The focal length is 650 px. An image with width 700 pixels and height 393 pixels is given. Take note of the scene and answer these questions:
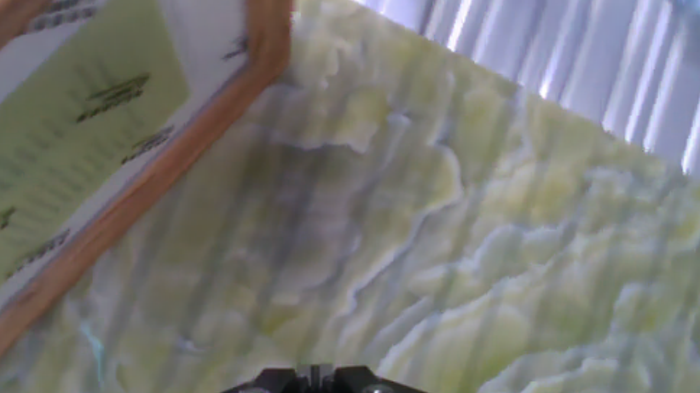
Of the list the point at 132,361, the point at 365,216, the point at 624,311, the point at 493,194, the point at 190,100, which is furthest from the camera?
the point at 624,311

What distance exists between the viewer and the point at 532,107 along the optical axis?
491 mm

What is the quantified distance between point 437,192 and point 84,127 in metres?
0.264

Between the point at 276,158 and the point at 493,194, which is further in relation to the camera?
the point at 493,194

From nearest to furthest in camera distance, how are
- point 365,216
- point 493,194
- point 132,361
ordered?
1. point 132,361
2. point 365,216
3. point 493,194

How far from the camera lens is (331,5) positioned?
44.7cm

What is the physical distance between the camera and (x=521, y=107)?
1.603 feet

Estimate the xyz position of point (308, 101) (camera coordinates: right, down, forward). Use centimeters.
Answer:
(-2.8, -6.4, 44.0)

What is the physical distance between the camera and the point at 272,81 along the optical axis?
0.432 metres

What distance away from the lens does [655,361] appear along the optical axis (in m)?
0.519

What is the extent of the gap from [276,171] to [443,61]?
5.73 inches

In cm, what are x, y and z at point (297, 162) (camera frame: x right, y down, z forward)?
(-3.6, -2.3, 43.7)

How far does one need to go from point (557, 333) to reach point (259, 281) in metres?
0.228

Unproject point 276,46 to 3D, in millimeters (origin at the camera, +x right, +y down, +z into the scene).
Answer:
(-44, -90, 392)

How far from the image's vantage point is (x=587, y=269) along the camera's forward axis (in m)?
0.502

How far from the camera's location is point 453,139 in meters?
0.472

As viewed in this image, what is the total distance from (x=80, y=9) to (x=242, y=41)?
0.535 ft

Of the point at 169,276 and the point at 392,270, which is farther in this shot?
the point at 392,270

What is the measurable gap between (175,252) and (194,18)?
0.583ft

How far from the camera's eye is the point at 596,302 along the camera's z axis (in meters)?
0.504

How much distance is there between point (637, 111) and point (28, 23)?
46.2cm

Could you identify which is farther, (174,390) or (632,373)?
(632,373)

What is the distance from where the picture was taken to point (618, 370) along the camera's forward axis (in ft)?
1.668
